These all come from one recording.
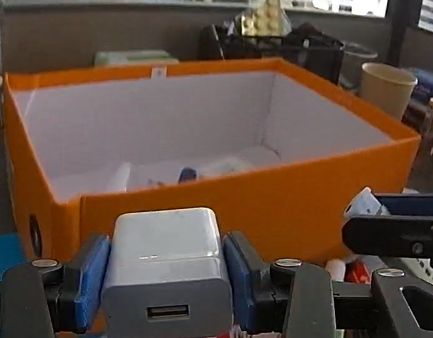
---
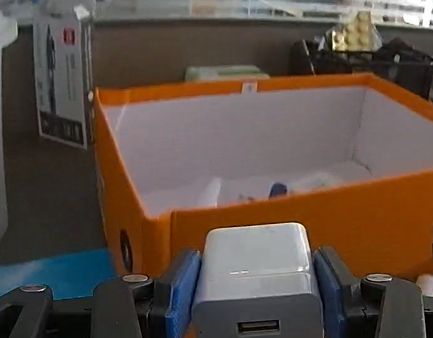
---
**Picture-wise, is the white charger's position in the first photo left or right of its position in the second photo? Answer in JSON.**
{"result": "left"}

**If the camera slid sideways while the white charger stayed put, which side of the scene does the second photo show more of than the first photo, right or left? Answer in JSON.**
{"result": "left"}

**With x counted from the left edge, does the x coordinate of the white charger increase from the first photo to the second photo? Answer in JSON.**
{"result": "yes"}

